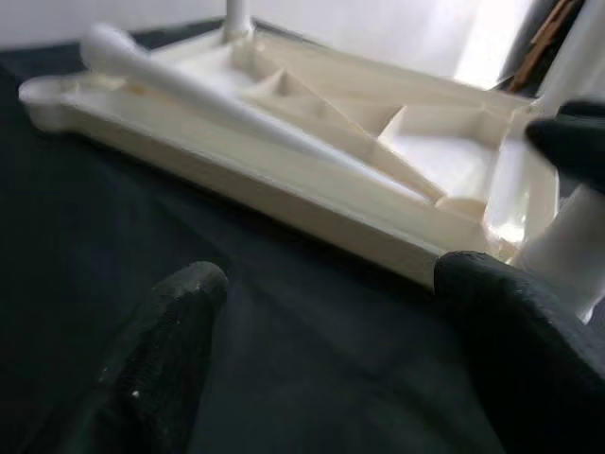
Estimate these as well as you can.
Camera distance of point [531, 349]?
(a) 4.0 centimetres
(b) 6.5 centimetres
(b)
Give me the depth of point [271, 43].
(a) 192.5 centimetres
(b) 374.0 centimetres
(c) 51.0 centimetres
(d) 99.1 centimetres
(c)
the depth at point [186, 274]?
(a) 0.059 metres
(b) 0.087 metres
(b)
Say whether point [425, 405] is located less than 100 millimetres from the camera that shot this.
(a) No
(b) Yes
(a)
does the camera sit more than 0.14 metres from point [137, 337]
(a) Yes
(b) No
(b)
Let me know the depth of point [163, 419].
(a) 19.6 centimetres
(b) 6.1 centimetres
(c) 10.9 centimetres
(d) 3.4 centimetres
(b)
